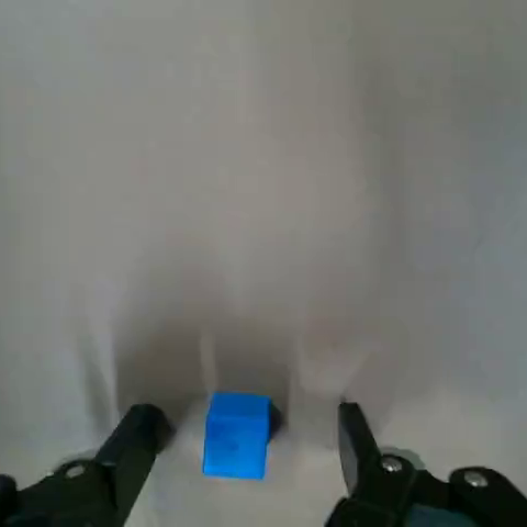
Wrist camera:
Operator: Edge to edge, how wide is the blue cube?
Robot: 20 mm
